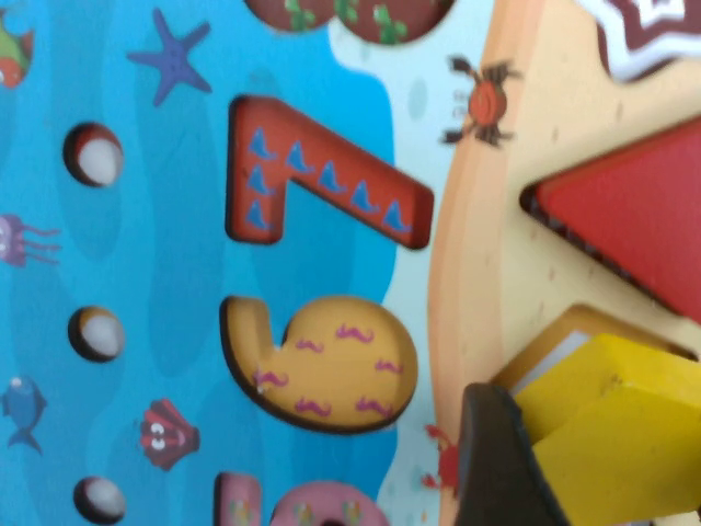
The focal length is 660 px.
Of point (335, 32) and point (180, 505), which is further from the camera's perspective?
point (180, 505)

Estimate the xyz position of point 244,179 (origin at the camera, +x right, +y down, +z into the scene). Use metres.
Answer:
(-0.020, -0.016, 0.120)

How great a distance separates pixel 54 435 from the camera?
0.139 metres

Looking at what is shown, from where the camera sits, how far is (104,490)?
0.141 m

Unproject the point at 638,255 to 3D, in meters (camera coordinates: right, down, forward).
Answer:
(0.046, -0.002, 0.108)

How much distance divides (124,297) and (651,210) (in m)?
0.095

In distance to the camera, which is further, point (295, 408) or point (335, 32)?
point (295, 408)

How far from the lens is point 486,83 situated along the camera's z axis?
11.0 centimetres

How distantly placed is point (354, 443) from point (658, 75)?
0.084 m

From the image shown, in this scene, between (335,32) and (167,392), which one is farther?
(167,392)

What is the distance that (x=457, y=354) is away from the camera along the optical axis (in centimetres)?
12.1

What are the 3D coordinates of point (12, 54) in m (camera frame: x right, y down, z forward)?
(-0.061, -0.039, 0.120)

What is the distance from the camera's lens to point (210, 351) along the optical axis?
0.130 m

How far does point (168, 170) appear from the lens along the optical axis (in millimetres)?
121

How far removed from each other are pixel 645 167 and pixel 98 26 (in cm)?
9.4

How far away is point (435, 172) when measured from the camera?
114 millimetres

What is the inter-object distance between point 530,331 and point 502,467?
3.8cm

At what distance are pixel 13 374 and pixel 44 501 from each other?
29 mm

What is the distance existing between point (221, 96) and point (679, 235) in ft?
0.260

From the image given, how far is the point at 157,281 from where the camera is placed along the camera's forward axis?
0.416ft

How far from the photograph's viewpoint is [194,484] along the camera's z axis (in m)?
0.137
